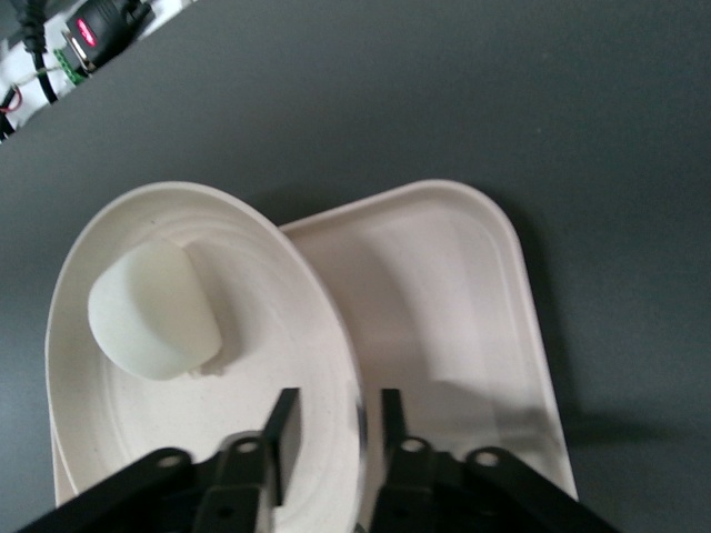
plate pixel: 133,433
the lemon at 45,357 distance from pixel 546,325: lemon not visible
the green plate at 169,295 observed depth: can't see any green plate
